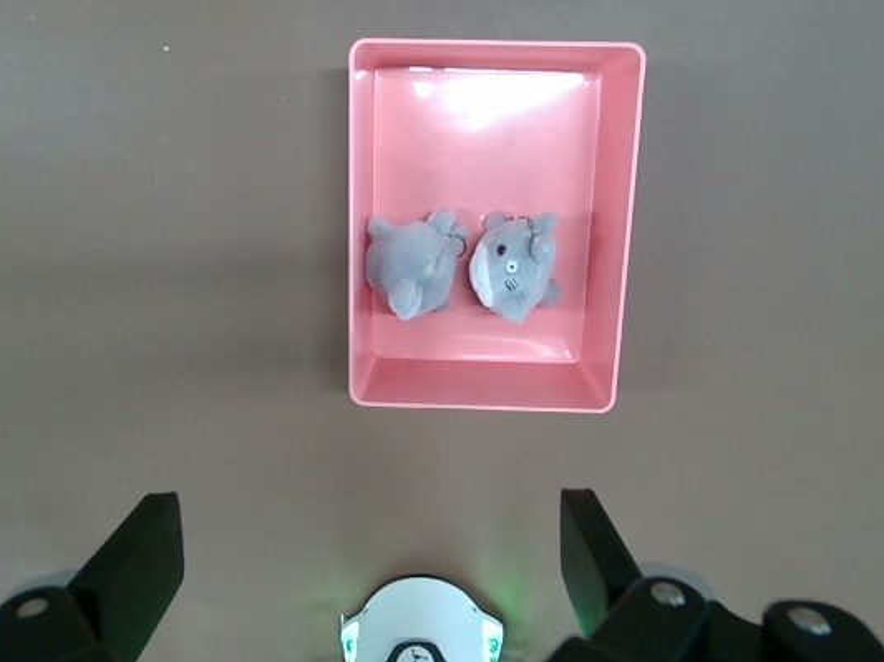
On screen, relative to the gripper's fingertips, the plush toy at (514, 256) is higher.
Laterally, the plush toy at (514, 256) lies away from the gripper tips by 4.2 inches right.
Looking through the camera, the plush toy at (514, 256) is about 22.7 inches away.
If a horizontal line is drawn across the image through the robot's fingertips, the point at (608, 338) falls above it.
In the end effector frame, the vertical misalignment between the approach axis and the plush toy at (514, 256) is 0.9 inches up.
